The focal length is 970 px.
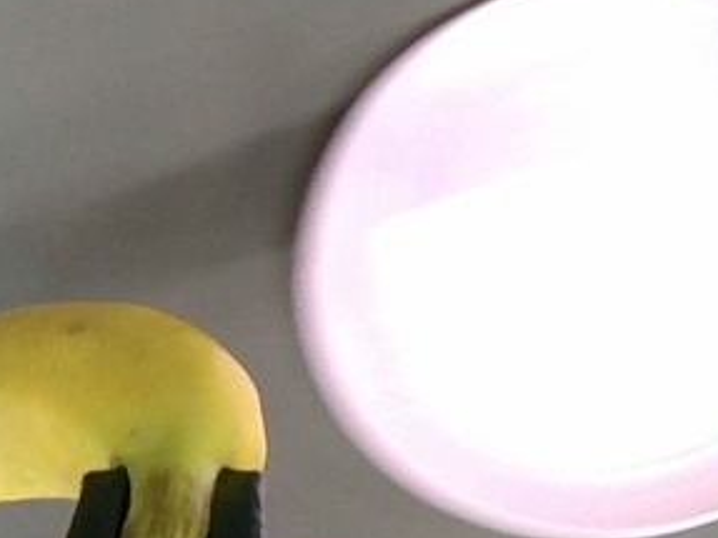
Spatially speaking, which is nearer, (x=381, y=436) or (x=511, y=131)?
(x=511, y=131)

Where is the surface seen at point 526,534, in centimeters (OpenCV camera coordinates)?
(5.8, 9.4, 36.6)

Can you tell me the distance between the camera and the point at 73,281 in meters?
0.348

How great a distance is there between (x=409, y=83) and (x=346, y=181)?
0.121 feet

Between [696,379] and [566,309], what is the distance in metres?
0.053

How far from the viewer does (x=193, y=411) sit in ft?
0.521

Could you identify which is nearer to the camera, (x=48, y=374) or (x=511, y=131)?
(x=48, y=374)

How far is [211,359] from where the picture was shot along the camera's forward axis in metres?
0.169

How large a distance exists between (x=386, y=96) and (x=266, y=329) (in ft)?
0.337

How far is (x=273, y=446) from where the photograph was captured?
0.377m

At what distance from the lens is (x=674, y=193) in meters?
0.338

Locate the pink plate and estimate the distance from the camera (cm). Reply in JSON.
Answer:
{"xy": [629, 246], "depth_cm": 34.4}

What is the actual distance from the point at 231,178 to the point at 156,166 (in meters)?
0.027

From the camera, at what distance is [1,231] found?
33.9 cm

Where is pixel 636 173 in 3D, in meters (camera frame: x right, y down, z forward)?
(0.092, -0.032, 0.335)

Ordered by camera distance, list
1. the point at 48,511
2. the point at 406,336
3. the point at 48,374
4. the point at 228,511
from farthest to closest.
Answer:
the point at 48,511 > the point at 406,336 > the point at 48,374 > the point at 228,511

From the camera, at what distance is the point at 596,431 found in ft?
1.203

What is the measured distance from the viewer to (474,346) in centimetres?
35.4
